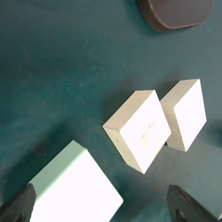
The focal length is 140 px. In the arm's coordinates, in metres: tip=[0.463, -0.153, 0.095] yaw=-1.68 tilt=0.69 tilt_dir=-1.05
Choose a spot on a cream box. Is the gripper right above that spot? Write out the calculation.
Cream box: at (143, 131)
Where the gripper would land: (76, 168)
Error right in the image ≈ 0.094 m
Error up in the image ≈ 0.024 m
Image right, in the arm's axes = (cos(yaw), sin(yaw)) = (cos(-1.68), sin(-1.68)) = (-0.109, -0.994)
Image up, in the arm's axes = (-sin(yaw), cos(yaw)) = (0.994, -0.109)
Move = error right × image right + error up × image up = 0.094 × (-0.109, -0.994) + 0.024 × (0.994, -0.109) = (0.014, -0.096) m
Target = tip + move = (0.463, -0.153) + (0.014, -0.096) = (0.477, -0.249) m
Distance to move = √(0.014² + (-0.096)²) = 0.097 m
Lined up (within 0.02 m)? 0.097 ≥ 0.02, so no
